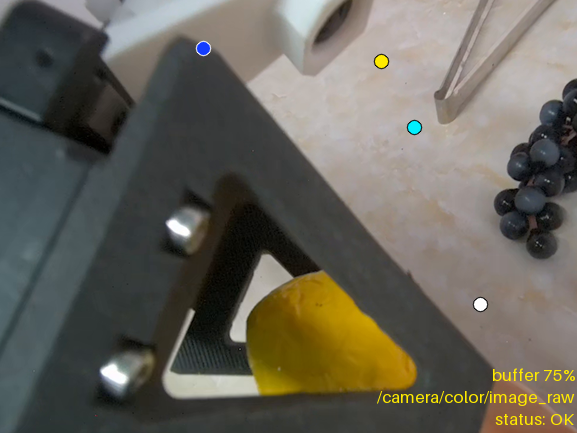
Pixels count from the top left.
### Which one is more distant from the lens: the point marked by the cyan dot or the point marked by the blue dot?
The point marked by the cyan dot

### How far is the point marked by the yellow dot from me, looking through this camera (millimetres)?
Approx. 453 mm

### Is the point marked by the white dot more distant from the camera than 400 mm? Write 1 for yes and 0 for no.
0

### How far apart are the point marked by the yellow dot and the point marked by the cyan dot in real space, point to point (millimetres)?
Approx. 121 mm

